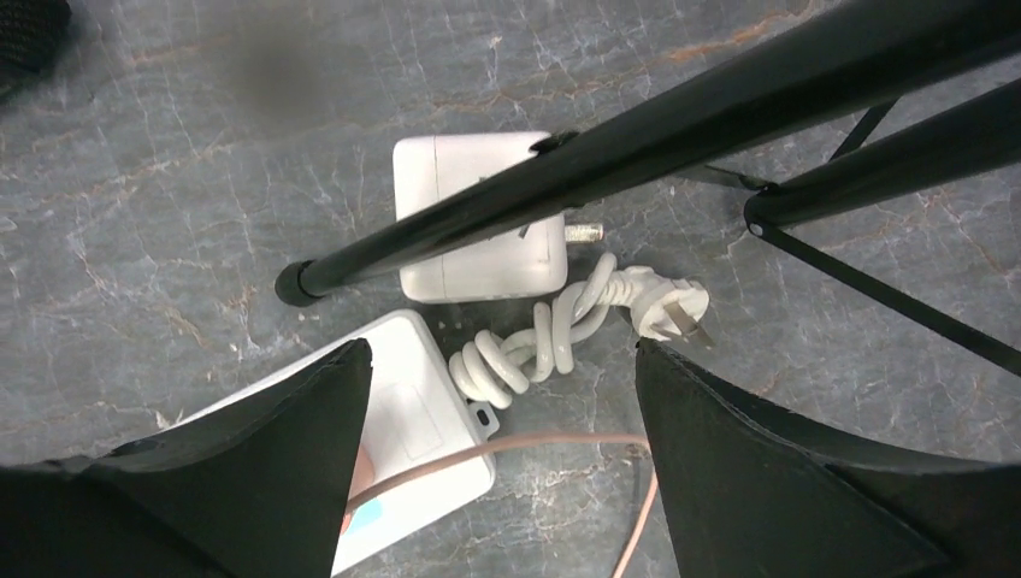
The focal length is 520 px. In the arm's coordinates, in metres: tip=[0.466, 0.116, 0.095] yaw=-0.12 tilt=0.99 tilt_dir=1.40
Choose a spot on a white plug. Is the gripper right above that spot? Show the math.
White plug: at (508, 267)
Going straight down, the gripper lands at: (495, 349)
Gap right in the picture ≈ 0.003 m
Gap up in the picture ≈ 0.028 m
Picture right, in the arm's axes = (cos(yaw), sin(yaw)) = (cos(-0.12), sin(-0.12)) = (0.993, -0.120)
Picture up, in the arm's axes = (-sin(yaw), cos(yaw)) = (0.120, 0.993)
Move = gap right × picture right + gap up × picture up = 0.003 × (0.993, -0.120) + 0.028 × (0.120, 0.993) = (0.006, 0.027) m
Goal = tip + move = (0.466, 0.116) + (0.006, 0.027) = (0.472, 0.143) m
Distance to move = √(0.006² + 0.027²) = 0.028 m
Lined up (within 0.02 m)? 0.028 ≥ 0.02, so no
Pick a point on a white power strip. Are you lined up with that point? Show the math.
White power strip: at (423, 426)
Going straight down, the gripper lands at: (495, 349)
Gap right in the picture ≈ -0.027 m
Gap up in the picture ≈ -0.028 m
Picture right, in the arm's axes = (cos(yaw), sin(yaw)) = (cos(-0.12), sin(-0.12)) = (0.993, -0.120)
Picture up, in the arm's axes = (-sin(yaw), cos(yaw)) = (0.120, 0.993)
Move = gap right × picture right + gap up × picture up = -0.027 × (0.993, -0.120) + (-0.028) × (0.120, 0.993) = (-0.030, -0.025) m
Goal = tip + move = (0.466, 0.116) + (-0.030, -0.025) = (0.436, 0.091) m
Distance to move = √((-0.030)² + (-0.025)²) = 0.039 m
Lined up (within 0.02 m)? 0.039 ≥ 0.02, so no
